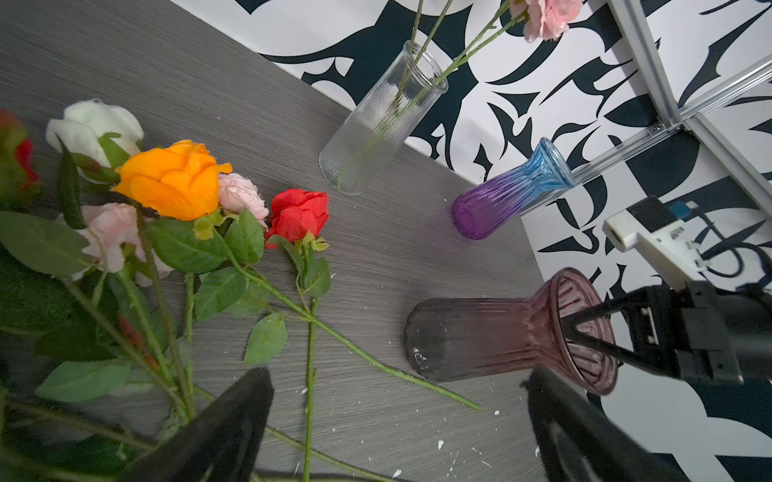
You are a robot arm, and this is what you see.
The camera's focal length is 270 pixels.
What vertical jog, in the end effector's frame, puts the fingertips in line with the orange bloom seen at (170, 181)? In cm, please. up: 2.8 centimeters
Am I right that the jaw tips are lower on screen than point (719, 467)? no
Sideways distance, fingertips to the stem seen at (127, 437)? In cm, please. left: 17.8 centimeters
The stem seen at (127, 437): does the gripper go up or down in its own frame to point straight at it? down
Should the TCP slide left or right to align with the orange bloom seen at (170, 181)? left
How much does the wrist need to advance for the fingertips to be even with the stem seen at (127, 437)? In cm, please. 4.4 centimeters
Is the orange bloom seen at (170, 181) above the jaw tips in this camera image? yes
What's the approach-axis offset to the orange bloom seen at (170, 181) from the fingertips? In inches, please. 5.3 inches
